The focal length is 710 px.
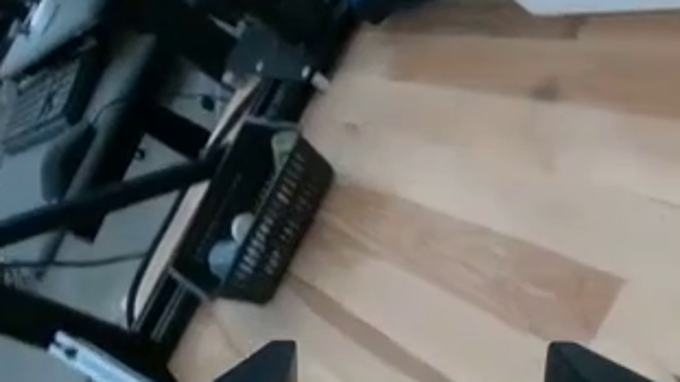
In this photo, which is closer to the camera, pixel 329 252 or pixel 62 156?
pixel 329 252

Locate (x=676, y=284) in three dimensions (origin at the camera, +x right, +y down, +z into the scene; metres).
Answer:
(0.158, 0.044, 0.326)

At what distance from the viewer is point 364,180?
1.853 ft

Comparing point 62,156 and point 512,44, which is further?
point 62,156

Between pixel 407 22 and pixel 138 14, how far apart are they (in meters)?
0.585

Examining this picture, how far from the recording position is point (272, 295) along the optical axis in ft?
1.916

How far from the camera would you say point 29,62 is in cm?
135.5

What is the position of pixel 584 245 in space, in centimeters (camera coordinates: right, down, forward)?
(13.2, 3.0, 37.6)

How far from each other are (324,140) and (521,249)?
273 mm

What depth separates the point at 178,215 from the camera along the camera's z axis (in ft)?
2.628

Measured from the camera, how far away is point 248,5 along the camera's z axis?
2.182 ft

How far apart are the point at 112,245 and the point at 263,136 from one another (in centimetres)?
24.3

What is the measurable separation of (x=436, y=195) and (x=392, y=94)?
13.1cm

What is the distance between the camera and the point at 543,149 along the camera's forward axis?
43.2cm

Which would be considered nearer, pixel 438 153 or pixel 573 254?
pixel 573 254

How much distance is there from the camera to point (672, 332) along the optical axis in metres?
0.317

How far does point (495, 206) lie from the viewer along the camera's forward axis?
44.0 cm

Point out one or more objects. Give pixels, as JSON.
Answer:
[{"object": "black mesh bin", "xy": [307, 182]}]
